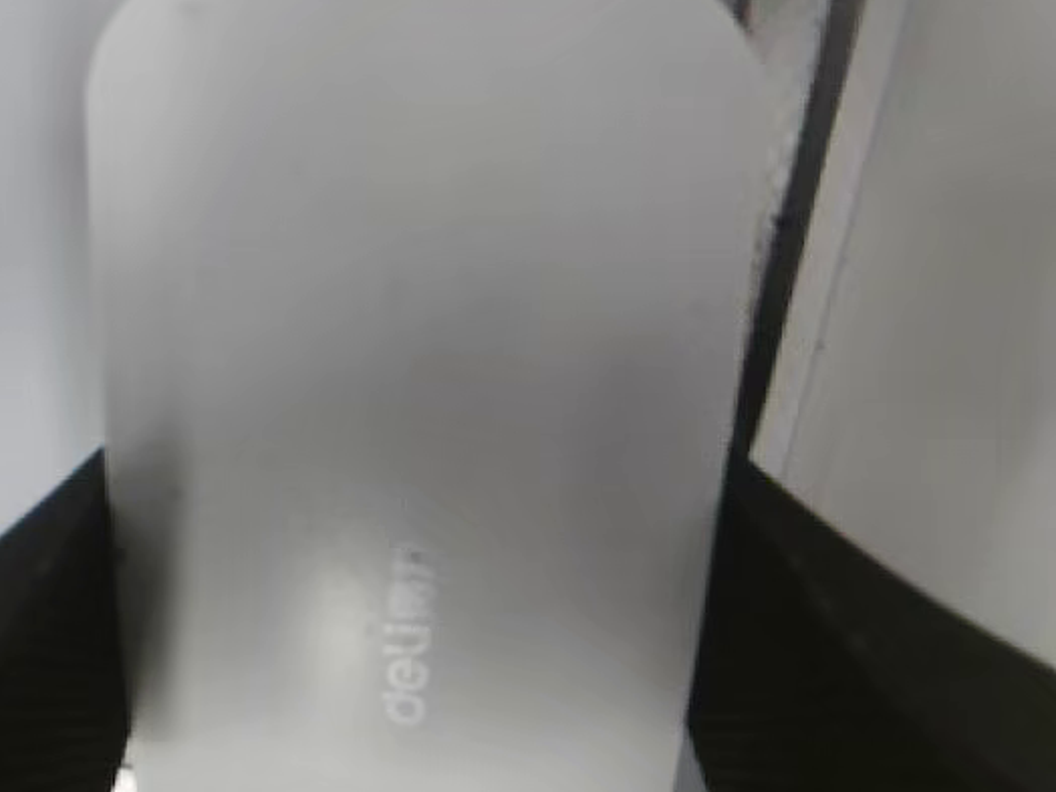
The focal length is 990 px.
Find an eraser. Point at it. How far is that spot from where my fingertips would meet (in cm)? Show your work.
Where the fingertips would meet: pixel (406, 493), depth ~ 12.1 cm
Eraser: pixel (412, 363), depth ~ 9.1 cm
Ahead = object depth - fingertip depth = 9.1 - 12.1 = -3.0 cm
Right of the fingertips ~ 0.1 cm
Down from the fingertips ~ -1.8 cm
Straight-line distance = sqrt(ahead**2 + right**2 + down**2) = sqrt((-3.0)**2 + 0.1**2 + (-1.8)**2) = 3.5 cm
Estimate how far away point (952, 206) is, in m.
0.131
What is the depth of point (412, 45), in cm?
8.4
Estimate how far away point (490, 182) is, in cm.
8.7
